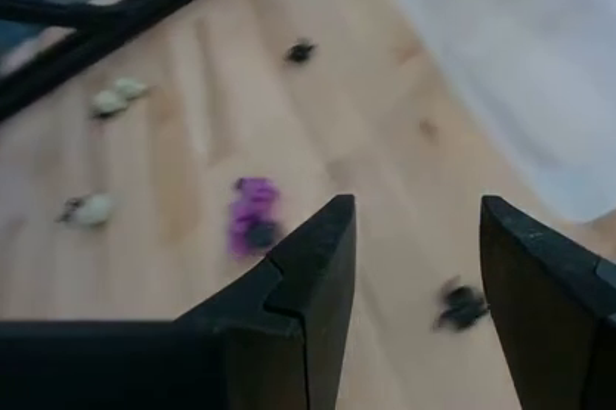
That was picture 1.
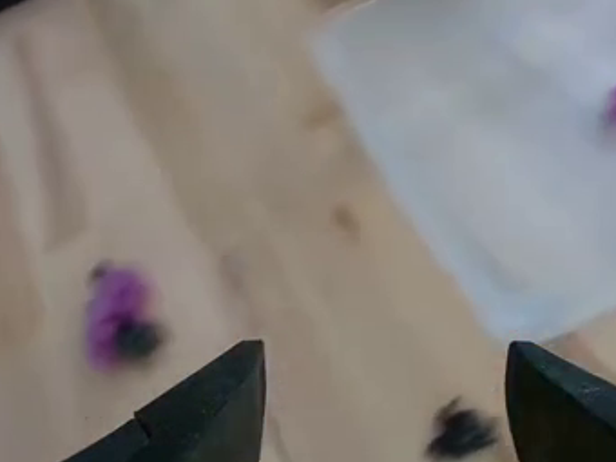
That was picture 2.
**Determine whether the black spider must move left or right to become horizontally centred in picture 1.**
Left

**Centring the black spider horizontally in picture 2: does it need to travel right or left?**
Left

